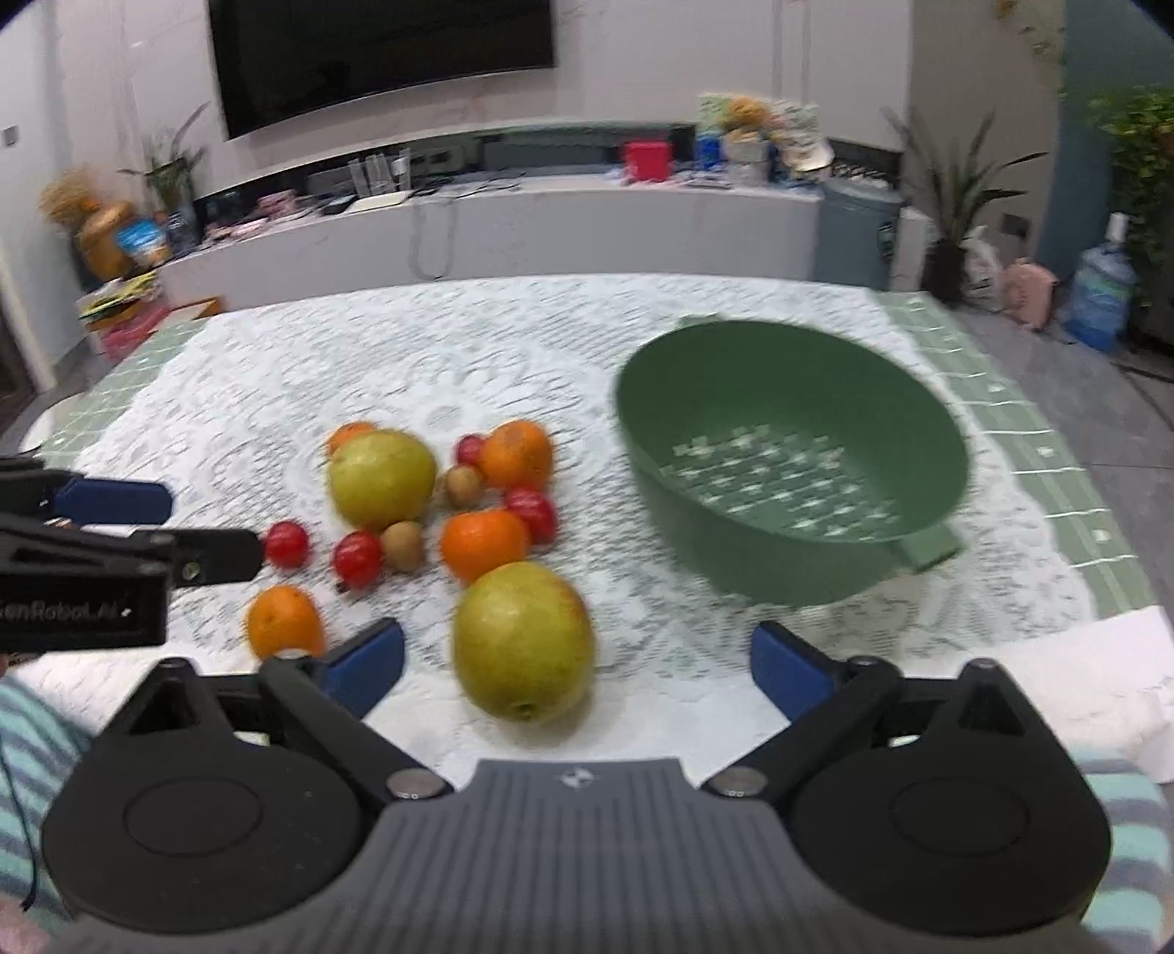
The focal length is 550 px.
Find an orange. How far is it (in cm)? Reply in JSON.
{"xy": [478, 541], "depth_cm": 27.1}
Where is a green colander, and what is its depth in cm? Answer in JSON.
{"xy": [797, 465], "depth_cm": 35.4}
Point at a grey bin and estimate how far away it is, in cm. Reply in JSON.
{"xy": [858, 216], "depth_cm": 120.1}
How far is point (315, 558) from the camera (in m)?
0.315
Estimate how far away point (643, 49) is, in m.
1.299
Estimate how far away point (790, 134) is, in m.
1.406
